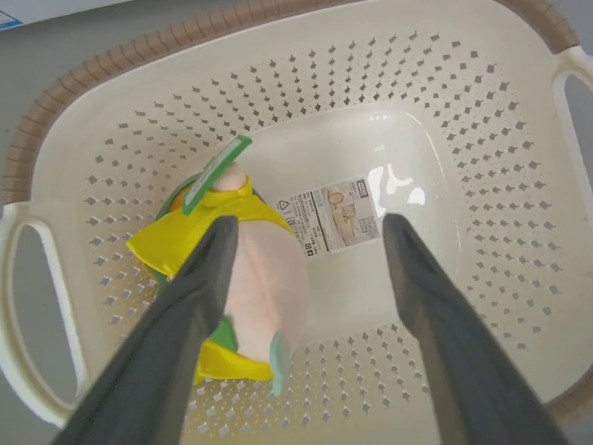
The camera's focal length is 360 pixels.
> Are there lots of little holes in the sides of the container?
Yes, its sides are covered in small holes.
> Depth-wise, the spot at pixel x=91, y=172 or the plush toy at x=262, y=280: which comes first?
The plush toy at x=262, y=280.
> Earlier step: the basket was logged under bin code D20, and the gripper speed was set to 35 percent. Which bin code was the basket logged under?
Bin code D20
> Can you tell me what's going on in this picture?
A gripper's two dark fingers reach over a cream-colored basket holding a soft yellow, pink and green item, with a printed label on the basket's floor.
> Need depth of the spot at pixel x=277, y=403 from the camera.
0.254 m.
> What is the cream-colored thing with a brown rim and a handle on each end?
A plastic laundry-style basket
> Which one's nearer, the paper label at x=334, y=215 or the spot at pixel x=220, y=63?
The spot at pixel x=220, y=63.
